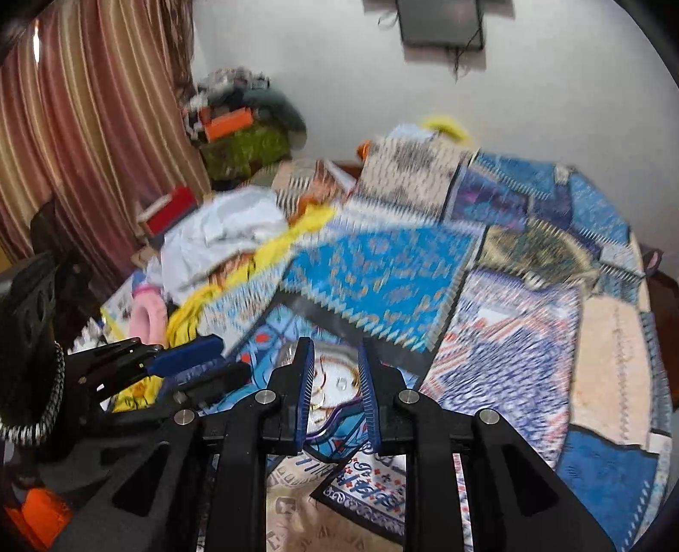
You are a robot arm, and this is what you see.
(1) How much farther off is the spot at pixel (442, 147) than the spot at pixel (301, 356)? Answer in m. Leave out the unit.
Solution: 0.484
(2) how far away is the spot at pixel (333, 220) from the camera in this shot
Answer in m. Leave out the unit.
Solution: 0.582
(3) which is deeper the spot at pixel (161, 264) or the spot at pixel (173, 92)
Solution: spot at pixel (173, 92)
